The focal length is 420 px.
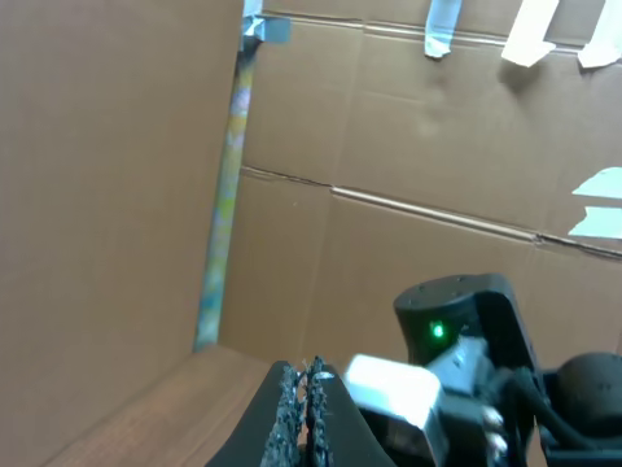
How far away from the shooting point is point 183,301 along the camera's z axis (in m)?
0.874

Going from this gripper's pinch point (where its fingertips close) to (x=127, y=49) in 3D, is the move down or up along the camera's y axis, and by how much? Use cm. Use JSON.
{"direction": "up", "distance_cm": 28.1}

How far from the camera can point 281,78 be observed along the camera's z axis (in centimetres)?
83.8

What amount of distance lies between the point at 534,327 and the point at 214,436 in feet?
1.989

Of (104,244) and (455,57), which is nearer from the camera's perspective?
(104,244)

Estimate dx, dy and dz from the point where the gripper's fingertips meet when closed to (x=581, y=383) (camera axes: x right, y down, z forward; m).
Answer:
(0.150, 0.049, 0.135)

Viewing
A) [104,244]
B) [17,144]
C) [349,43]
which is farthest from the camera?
[349,43]

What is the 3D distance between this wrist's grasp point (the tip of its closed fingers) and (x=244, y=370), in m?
0.904

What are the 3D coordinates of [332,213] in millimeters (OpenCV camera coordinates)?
(43, -41, 856)

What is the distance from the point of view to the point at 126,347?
742 mm

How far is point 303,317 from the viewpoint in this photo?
92.7 cm

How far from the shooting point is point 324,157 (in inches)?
33.04

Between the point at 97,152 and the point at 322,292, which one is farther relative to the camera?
the point at 322,292

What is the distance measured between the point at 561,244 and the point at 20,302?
0.821 meters

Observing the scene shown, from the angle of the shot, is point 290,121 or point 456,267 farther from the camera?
point 290,121

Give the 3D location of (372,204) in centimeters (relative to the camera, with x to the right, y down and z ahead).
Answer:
(12.0, -5.7, 82.2)

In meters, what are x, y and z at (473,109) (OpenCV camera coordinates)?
(0.281, -0.214, 0.725)

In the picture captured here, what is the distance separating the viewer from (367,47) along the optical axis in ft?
2.519

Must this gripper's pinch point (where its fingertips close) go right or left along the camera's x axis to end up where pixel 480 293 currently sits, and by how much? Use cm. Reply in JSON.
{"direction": "right", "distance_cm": 10.0}

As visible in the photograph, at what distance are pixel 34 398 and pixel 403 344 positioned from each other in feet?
2.090

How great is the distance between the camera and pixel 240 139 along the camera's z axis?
89.6 cm

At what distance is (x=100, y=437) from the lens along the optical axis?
27.27 inches

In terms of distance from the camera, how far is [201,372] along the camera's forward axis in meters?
0.906

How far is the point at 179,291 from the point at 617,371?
76.2cm

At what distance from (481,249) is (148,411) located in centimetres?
67.8

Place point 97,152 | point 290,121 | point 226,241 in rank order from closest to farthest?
1. point 97,152
2. point 290,121
3. point 226,241

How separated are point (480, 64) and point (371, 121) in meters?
0.206
